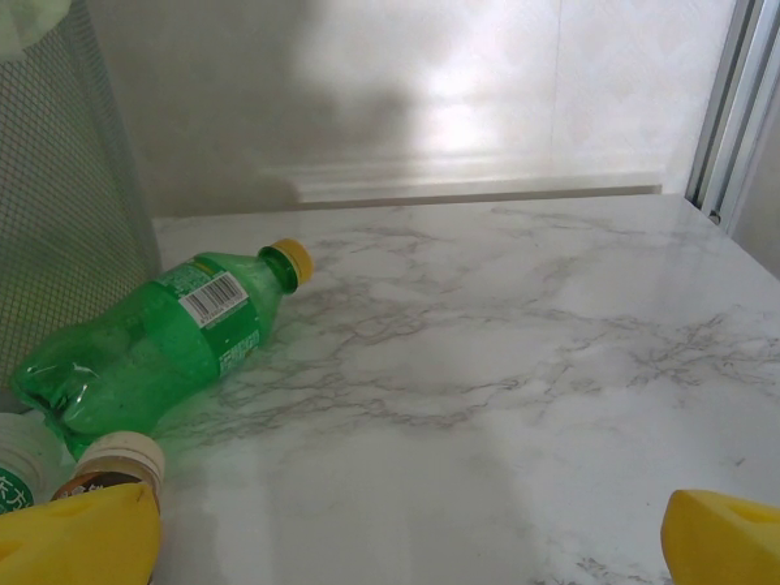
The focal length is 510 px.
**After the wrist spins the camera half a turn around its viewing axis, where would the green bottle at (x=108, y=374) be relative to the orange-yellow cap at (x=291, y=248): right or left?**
right

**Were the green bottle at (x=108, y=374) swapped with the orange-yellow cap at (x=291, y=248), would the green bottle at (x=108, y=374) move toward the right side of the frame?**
yes

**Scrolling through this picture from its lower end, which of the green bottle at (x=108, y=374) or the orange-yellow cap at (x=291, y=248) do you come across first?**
the green bottle

